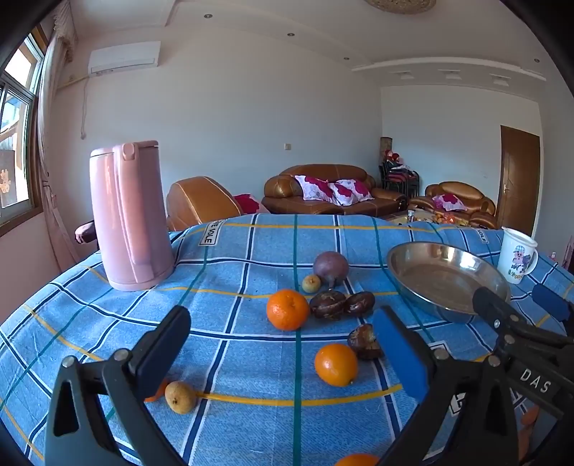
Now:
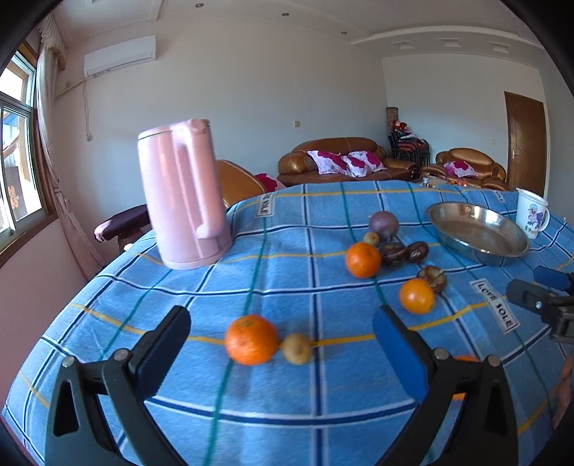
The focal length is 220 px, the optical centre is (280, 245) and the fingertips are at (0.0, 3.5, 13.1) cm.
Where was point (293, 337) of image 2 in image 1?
[175, 384]
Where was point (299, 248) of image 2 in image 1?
[231, 285]
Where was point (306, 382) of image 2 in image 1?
[181, 432]
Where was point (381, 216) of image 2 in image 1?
[327, 258]
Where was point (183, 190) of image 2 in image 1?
[119, 213]
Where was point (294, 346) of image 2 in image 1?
[173, 394]
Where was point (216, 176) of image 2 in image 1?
[143, 203]
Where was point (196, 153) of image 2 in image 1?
[123, 179]
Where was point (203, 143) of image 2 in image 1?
[130, 170]
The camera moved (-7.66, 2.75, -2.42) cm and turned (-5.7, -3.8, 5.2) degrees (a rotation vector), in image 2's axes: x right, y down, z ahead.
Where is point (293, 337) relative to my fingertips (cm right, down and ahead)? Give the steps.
Match in image 1: (175, 384)
Lens distortion: too large to triangulate
Depth by eye ≈ 17.4 cm
Right of the camera ≈ 1.1 cm
Down from the camera ≈ 7.8 cm
Offset = (right, down, depth) - fingertips = (1.1, 7.8, 17.4) - (0.0, 3.5, 13.1) = (1.1, 4.3, 4.3) cm
Between the fingers? no
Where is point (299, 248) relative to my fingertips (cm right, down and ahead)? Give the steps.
Match in image 1: (231, 285)
Lens distortion: small
Corrected for the turn = (231, 285) rotated by (5.7, 3.8, -5.2) degrees = (249, 266)
Disparity in x = 249 - 299 = -50 px
Pixels from centre = 249 - 280 = -31 px
Depth = (focal length × move right - pixels from centre × move ahead) / disparity = (220 × (-7.66) - (-31) × (-2.42)) / (-50) = (-1685.2 - 75.02) / (-50) = -1760.22 / (-50) = 35.2 cm
Right of the camera = (x - centre x) × depth / focal length = (299 - 280) × 35.2 / 220 = 3.0 cm
Down from the camera = (y - centre y) × depth / focal length = (248 - 245) × 35.2 / 220 = 0.5 cm
Offset = (right, down, depth) - fingertips = (3.0, 0.5, 35.2) - (0.0, 3.5, 13.1) = (3.0, -3.0, 22.1) cm
Between the fingers? no
